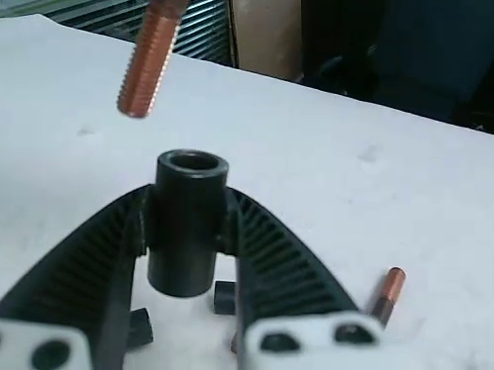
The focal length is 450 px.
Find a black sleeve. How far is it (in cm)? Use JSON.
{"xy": [188, 236], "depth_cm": 12.1}
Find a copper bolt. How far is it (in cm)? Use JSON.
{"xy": [155, 25], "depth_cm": 9.8}
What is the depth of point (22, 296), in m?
0.086
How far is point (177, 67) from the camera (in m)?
0.549
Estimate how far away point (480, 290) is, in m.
0.250
